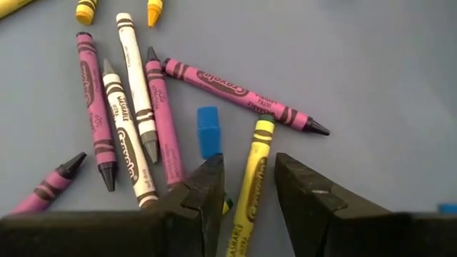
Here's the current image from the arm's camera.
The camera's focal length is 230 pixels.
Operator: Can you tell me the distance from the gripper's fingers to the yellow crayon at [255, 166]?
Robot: 0.5 centimetres.
